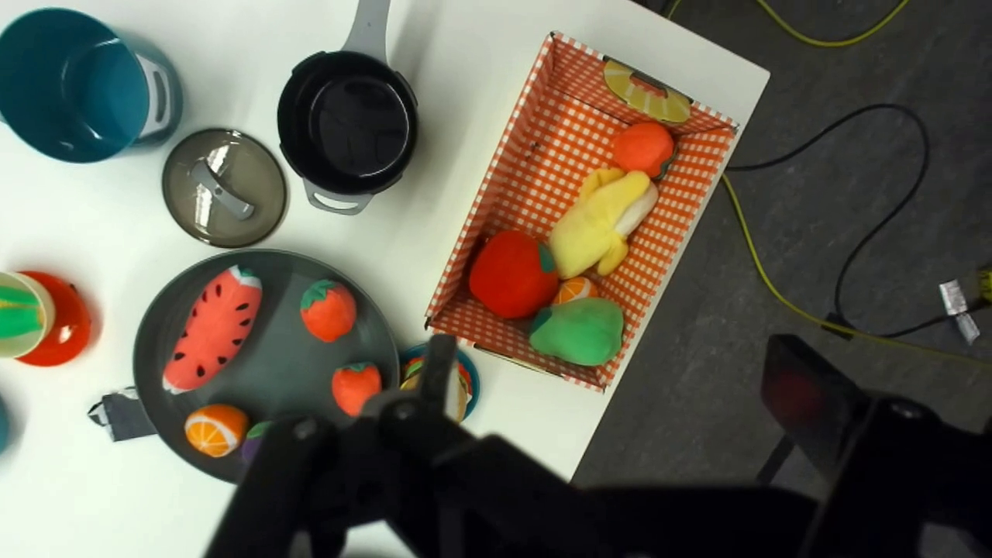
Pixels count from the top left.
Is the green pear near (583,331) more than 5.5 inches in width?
Nope.
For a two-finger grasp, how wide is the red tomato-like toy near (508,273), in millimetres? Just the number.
78
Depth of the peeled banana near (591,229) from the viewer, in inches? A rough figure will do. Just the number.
21
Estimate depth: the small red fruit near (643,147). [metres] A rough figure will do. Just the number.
0.52
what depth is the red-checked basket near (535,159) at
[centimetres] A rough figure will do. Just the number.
56
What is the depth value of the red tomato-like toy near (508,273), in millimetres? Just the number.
505
